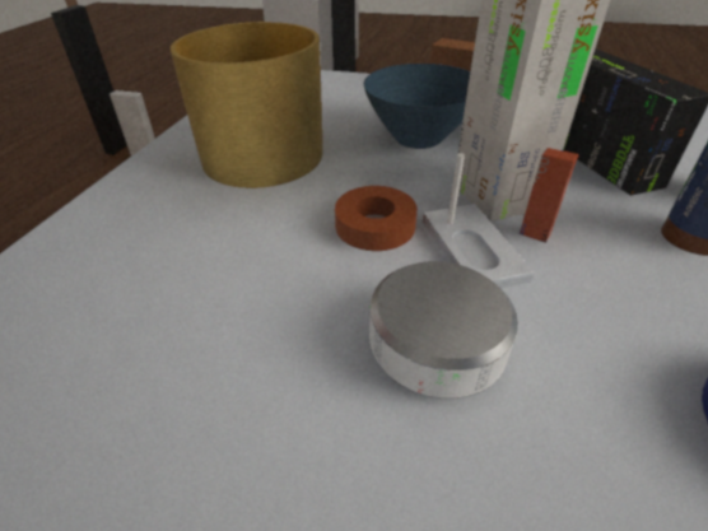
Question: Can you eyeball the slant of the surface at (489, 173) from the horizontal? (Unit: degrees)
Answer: 90 deg.

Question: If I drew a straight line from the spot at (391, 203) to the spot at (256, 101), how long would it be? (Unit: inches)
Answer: 5.6 in.

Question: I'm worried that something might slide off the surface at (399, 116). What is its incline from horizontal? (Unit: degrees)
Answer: 64 deg.

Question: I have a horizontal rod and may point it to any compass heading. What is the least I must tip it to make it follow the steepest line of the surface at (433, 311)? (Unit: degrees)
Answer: 0 deg.

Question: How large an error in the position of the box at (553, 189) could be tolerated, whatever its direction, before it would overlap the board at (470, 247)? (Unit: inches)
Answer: 0.8 in.

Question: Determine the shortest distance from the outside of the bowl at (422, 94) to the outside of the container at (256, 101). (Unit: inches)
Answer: 1.8 in.

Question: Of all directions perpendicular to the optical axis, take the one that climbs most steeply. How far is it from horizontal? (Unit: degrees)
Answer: 48 deg.

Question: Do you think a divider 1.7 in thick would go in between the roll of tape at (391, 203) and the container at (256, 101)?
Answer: Yes.

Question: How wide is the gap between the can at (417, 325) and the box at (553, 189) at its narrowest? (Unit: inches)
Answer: 3.8 in.

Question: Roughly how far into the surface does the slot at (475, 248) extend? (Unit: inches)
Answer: 0.2 in.

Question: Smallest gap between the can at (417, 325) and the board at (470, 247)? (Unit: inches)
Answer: 0.4 in.

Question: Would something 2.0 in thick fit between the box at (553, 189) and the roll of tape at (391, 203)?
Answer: Yes.

